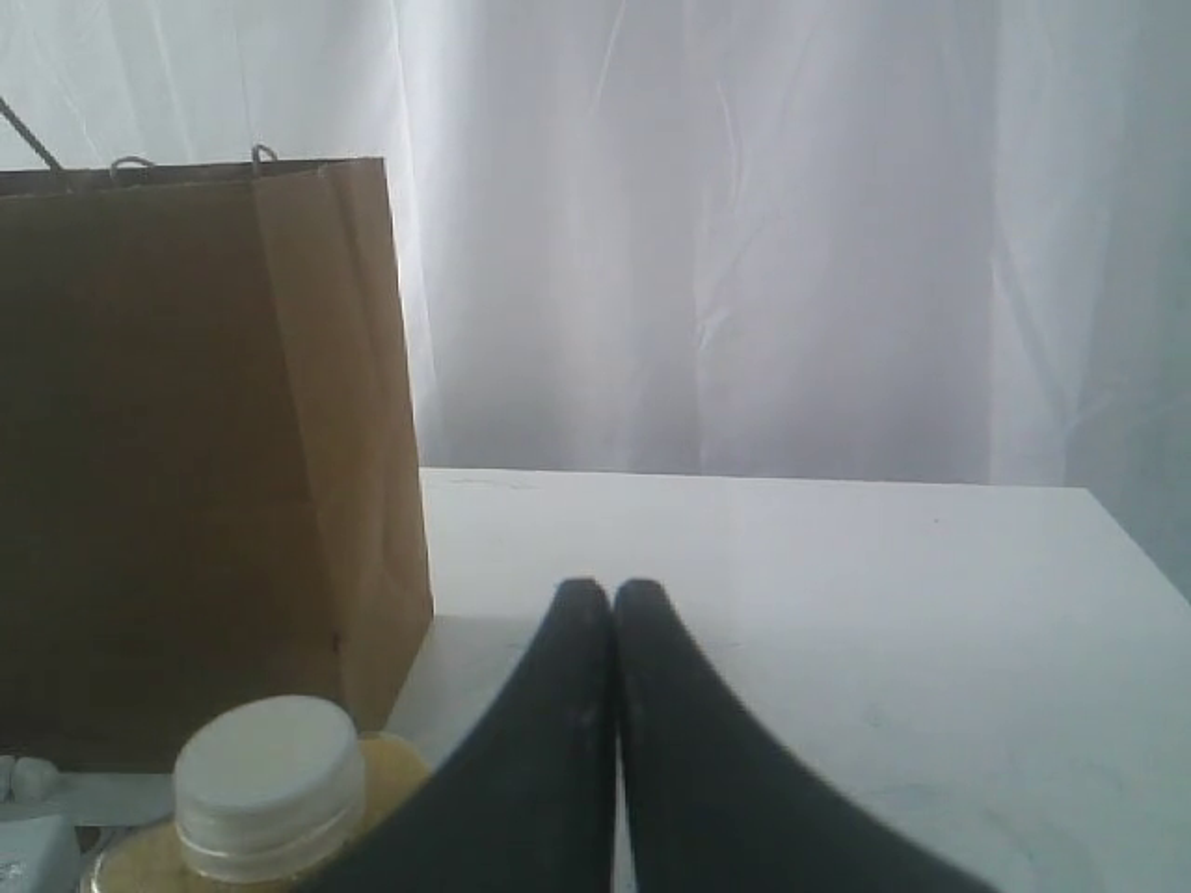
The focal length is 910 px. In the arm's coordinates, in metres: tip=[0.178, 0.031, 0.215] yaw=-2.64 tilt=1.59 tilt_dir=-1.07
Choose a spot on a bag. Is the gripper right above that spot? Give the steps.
Bag: pixel (213, 540)
Where the gripper would land: below the picture
Offset right in the picture ≈ -0.158 m
Offset up in the picture ≈ 0.245 m
Picture right, in the arm's axes = (cos(yaw), sin(yaw)) = (cos(-2.64), sin(-2.64)) = (-0.877, -0.481)
Picture up, in the arm's axes = (-sin(yaw), cos(yaw)) = (0.481, -0.877)
Move = offset right · picture right + offset up · picture up = -0.158 · (-0.877, -0.481) + 0.245 · (0.481, -0.877) = (0.256, -0.139) m
New position = tip + move = (0.178, 0.031) + (0.256, -0.139) = (0.434, -0.108) m
Distance to move = √(0.256² + (-0.139)²) = 0.291 m
Lined up (within 0.02 m)? 0.291 ≥ 0.02, so no
